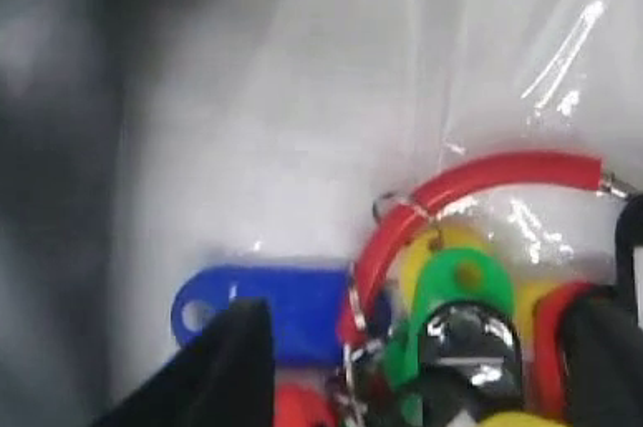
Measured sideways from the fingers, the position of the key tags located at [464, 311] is 0.9cm to the right.
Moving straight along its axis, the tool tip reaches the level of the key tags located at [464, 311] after 4.1cm.
